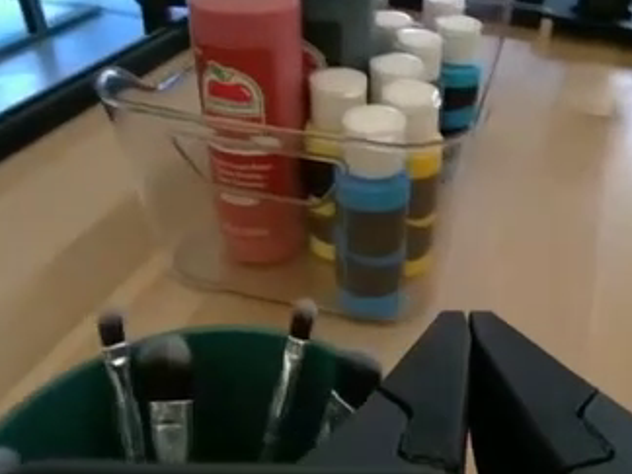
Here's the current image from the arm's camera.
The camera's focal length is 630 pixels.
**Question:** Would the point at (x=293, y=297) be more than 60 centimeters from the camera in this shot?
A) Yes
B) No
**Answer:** B

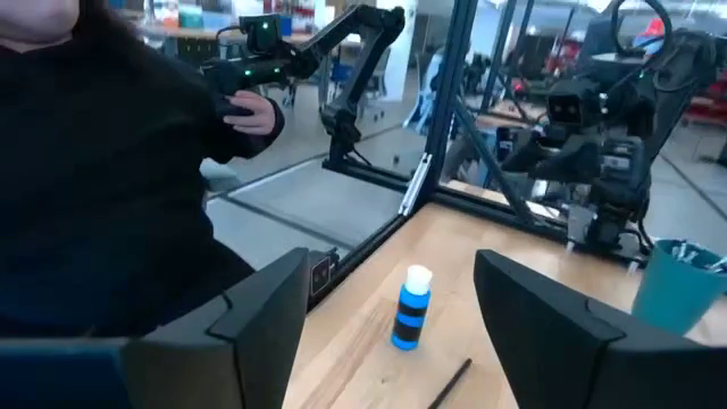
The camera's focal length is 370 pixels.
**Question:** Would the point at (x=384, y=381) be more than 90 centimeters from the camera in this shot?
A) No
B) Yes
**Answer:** A

